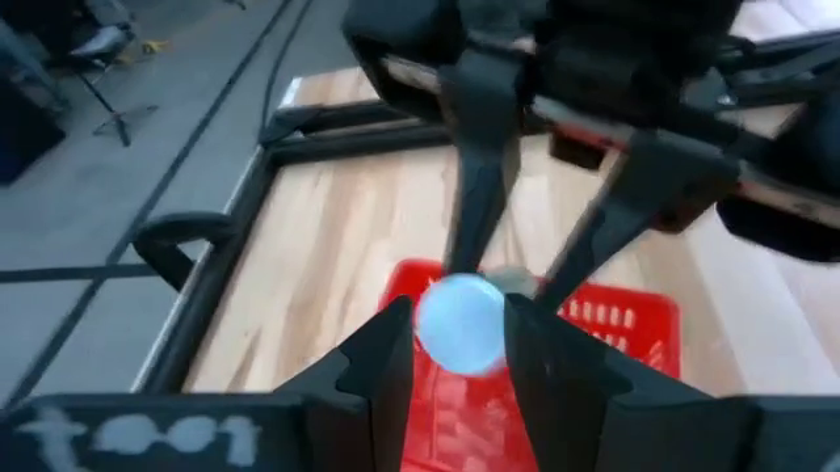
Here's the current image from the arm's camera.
how far is the white-capped pill bottle away from the gripper tips
Around 0.9 cm, I'd say.

